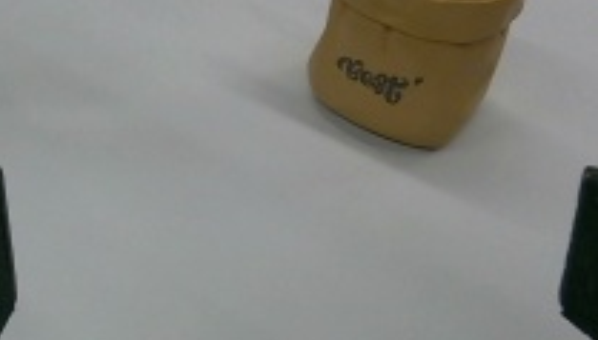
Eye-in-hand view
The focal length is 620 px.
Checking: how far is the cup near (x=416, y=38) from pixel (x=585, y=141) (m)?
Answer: Around 0.108 m.
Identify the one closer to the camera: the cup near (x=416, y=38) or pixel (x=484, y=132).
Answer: The cup near (x=416, y=38) sits closer.
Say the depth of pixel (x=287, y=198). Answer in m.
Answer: 0.262 m or so.
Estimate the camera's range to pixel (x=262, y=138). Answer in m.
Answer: Roughly 0.287 m.
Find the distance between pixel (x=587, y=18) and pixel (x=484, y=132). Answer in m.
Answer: Looks like 0.136 m.
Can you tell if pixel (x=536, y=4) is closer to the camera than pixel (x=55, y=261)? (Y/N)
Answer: N
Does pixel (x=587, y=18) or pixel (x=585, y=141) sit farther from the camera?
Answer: Pixel (x=587, y=18) is further away.
